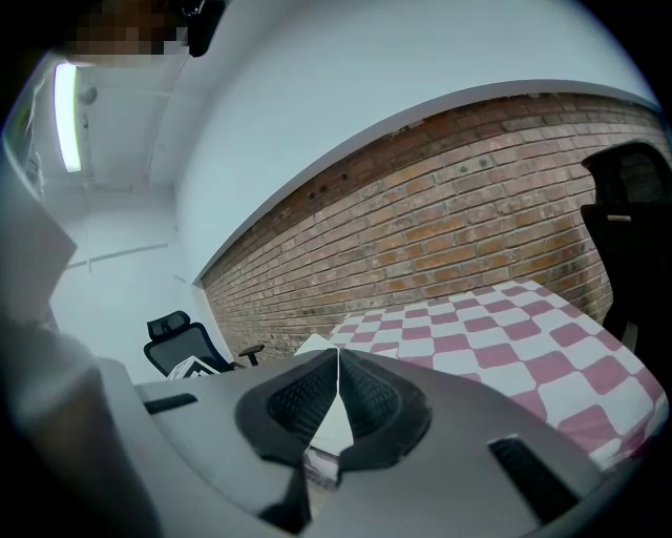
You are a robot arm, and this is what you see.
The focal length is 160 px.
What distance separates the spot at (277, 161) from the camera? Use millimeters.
633 mm

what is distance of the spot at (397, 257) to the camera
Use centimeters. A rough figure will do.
62 cm

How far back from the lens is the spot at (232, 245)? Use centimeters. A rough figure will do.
121 cm

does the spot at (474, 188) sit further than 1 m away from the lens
nope

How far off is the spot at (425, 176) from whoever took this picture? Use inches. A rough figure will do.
20 in

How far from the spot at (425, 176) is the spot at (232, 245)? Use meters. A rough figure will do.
1.43 m

